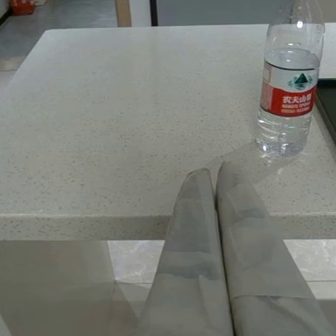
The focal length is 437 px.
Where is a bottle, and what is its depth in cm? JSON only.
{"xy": [291, 63], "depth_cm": 46.7}
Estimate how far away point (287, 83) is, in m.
0.480
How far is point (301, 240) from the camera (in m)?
1.596
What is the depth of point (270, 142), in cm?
55.3
